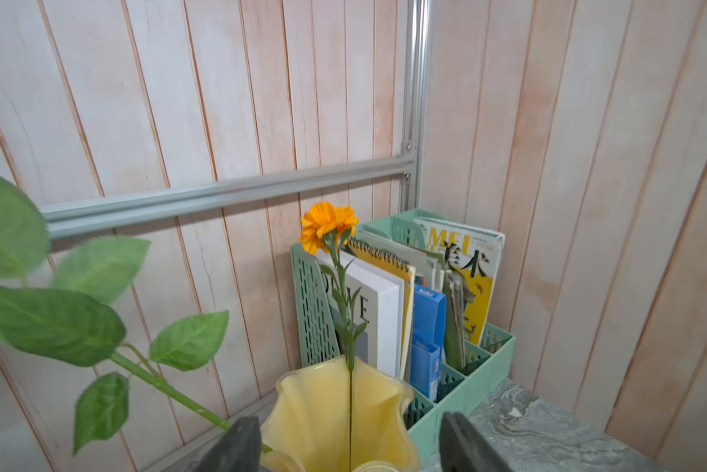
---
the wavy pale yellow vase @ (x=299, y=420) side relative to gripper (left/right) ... left
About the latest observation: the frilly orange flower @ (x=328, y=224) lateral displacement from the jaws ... 0.8 in to the left
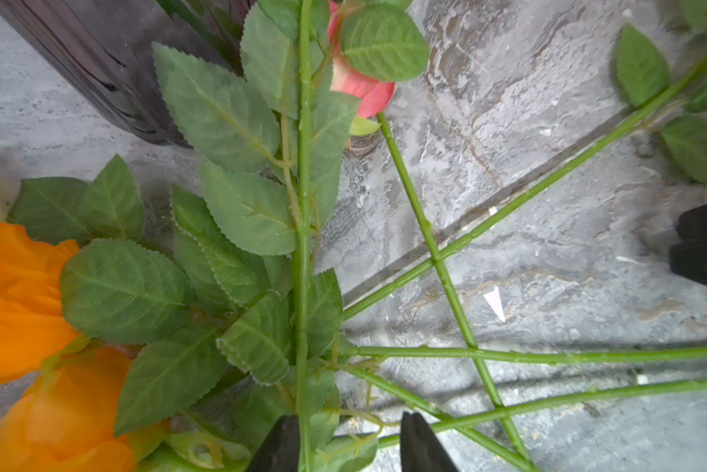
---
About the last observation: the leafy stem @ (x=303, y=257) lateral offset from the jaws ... 0.8 in to the left
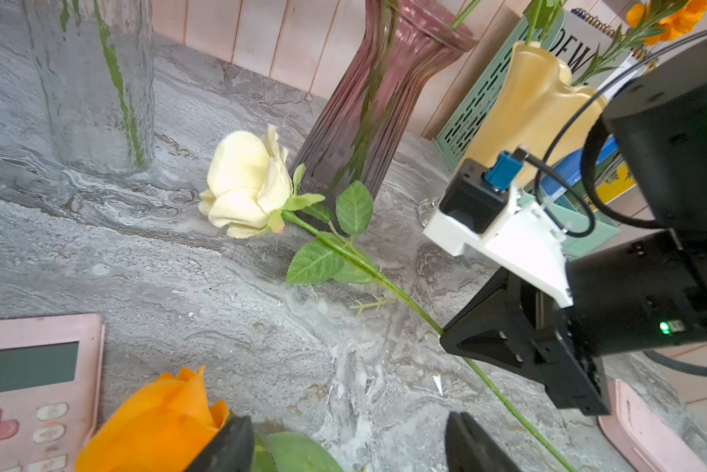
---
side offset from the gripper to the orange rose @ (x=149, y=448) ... 3.5 in to the left
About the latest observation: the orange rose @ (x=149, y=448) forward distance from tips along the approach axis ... 0.8 in
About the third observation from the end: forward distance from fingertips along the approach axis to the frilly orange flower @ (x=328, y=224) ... 8.1 in
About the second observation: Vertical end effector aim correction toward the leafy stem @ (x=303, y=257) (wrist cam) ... up
